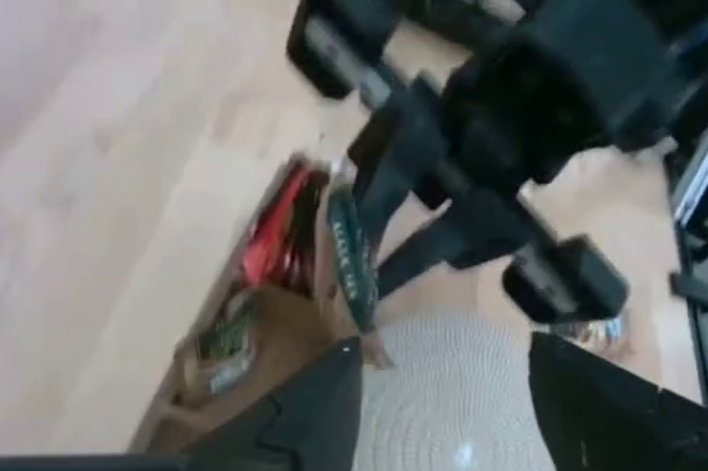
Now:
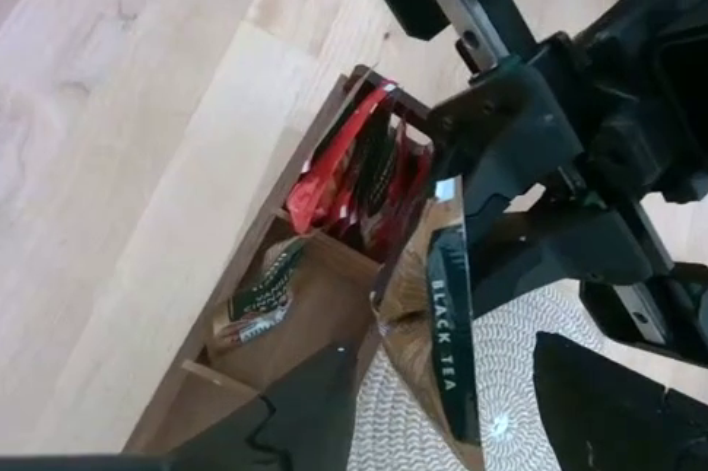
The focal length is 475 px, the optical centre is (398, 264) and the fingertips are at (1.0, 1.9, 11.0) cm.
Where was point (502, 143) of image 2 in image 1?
[392, 151]
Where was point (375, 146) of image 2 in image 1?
[310, 209]
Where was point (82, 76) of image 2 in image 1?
[66, 193]
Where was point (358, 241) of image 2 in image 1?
[305, 291]
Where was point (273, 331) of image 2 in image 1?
[240, 385]
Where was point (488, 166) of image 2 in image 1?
[384, 170]
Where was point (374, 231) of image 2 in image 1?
[316, 278]
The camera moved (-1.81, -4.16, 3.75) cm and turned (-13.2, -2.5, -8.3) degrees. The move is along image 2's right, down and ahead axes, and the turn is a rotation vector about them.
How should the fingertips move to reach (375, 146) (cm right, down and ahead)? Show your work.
Match in image 1: (310, 209)
Lens distortion: small
Corrected for the turn = (310, 209) rotated by (13.2, 2.5, 8.3) degrees = (344, 83)
Parallax in y = 83 - 146 = -63 px
Pixels from centre = 83 - 264 = -181 px
Depth = (focal length × move down - pixels from centre × move ahead) / parallax = (475 × (-4.16) - (-181) × 3.75) / (-63) = (-1976 - (-678.75)) / (-63) = -1297.25 / (-63) = 20.6 cm
Right of the camera = (x - centre x) × depth / focal length = (375 - 398) × 20.6 / 475 = -1.0 cm
Down from the camera = (y - centre y) × depth / focal length = (146 - 264) × 20.6 / 475 = -5.1 cm
Offset = (right, down, depth) - fingertips = (-1.0, -5.1, 20.6) - (1.0, 1.9, 11.0) = (-2.0, -7.0, 9.6) cm
Between the fingers? no
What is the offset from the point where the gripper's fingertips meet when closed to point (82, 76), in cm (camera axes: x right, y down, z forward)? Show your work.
Match in image 1: (66, 193)
Lens distortion: small
Corrected for the turn = (66, 193) rotated by (13.2, 2.5, 8.3) degrees = (95, 30)
Parallax in y = 30 - 76 = -46 px
Pixels from centre = 30 - 264 = -234 px
Depth = (focal length × move down - pixels from centre × move ahead) / parallax = (475 × (-4.16) - (-234) × 3.75) / (-46) = (-1976 - (-877.5)) / (-46) = -1098.5 / (-46) = 23.9 cm
Right of the camera ≈ -16.1 cm
Down from the camera ≈ -9.6 cm
Offset = (right, down, depth) - fingertips = (-16.1, -9.6, 23.9) - (1.0, 1.9, 11.0) = (-17.1, -11.5, 12.9) cm
Between the fingers? no
